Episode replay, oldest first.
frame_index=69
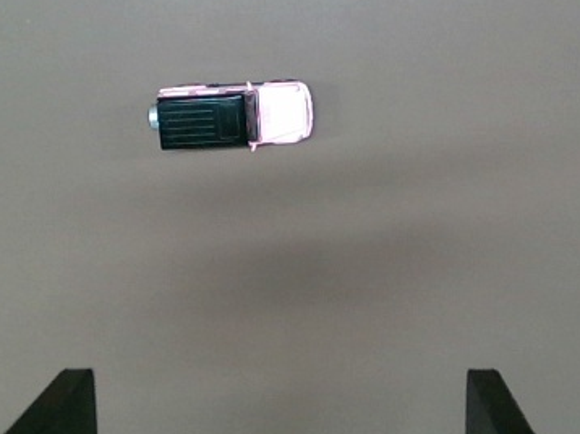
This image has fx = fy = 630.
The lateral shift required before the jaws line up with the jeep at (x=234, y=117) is 0.060 meters left.
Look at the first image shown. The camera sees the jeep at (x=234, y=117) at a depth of 0.494 meters.
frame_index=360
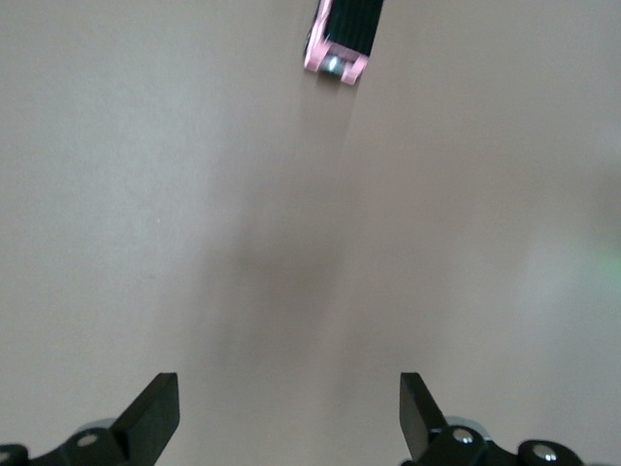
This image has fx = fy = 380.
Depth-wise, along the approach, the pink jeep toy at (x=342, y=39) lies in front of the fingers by 0.140 meters.
